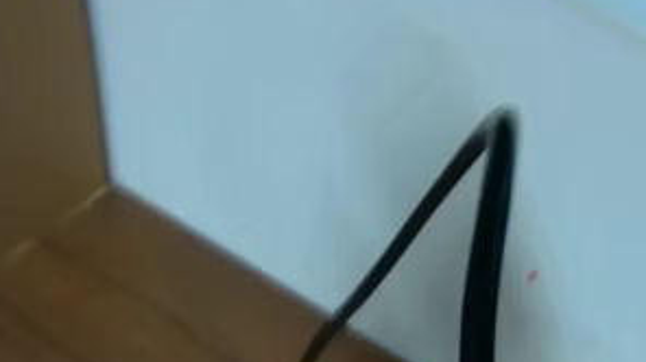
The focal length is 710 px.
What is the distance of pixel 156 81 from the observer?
22.01 inches

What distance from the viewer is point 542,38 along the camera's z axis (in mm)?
358

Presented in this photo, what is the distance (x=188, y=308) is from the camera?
23.24 inches

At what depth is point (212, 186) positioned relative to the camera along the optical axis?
590 mm

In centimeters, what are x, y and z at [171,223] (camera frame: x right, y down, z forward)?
(-12.5, 3.8, 64.7)

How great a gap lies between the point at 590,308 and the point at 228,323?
0.291 m

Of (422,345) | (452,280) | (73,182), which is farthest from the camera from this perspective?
(73,182)

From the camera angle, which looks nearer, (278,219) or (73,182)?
(278,219)

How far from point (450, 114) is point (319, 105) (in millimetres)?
96

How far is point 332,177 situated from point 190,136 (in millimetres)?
127

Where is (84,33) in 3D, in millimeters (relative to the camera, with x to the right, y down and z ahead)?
(-163, -102, 558)

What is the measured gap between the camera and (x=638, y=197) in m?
0.369

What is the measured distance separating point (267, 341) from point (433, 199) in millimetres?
201

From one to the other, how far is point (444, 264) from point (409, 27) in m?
0.169

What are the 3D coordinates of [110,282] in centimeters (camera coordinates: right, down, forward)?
(-16.3, 8.2, 60.1)

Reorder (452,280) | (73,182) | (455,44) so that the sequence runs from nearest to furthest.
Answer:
(455,44) < (452,280) < (73,182)

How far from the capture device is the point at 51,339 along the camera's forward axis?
561mm

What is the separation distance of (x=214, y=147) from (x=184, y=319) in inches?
5.46

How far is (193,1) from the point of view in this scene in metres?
0.491

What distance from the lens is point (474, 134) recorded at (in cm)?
41.0

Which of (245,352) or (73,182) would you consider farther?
(73,182)

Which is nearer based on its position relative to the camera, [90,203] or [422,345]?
[422,345]

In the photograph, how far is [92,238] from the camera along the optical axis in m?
0.628
